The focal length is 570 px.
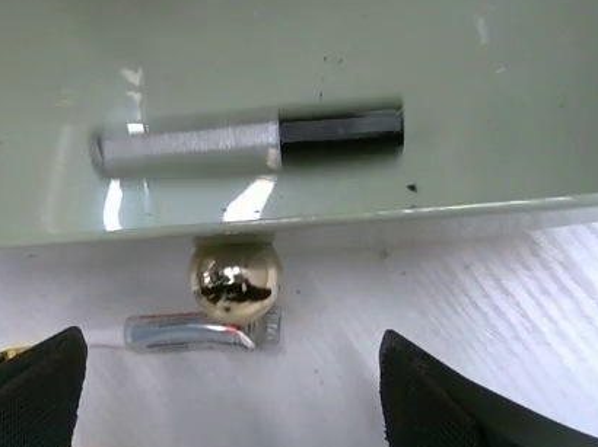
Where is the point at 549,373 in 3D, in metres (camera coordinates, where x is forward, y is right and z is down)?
(0.181, 0.078, 0.047)

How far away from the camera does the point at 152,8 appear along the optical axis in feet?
0.616

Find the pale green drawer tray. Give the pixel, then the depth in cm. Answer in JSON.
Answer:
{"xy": [515, 51], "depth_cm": 18.1}

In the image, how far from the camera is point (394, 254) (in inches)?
7.50

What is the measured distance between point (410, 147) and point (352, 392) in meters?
0.080

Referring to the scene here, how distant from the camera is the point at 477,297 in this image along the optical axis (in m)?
0.186

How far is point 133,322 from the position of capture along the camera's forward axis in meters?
0.196

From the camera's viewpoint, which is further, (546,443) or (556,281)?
(556,281)

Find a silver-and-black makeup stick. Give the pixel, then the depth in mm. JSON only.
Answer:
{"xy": [247, 143], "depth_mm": 176}

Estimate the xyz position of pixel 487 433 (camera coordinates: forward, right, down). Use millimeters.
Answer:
(83, 28, 31)

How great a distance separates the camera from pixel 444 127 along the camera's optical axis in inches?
7.08

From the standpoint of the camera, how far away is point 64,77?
0.184m

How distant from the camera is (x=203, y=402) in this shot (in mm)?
190

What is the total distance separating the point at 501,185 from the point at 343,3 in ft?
0.242

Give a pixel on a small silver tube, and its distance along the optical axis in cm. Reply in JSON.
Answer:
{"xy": [202, 334], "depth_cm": 19.2}

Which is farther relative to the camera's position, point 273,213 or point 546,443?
point 273,213

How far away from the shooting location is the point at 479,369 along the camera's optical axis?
7.20 inches

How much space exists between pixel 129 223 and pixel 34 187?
0.032 metres

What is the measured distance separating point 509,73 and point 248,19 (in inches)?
3.20
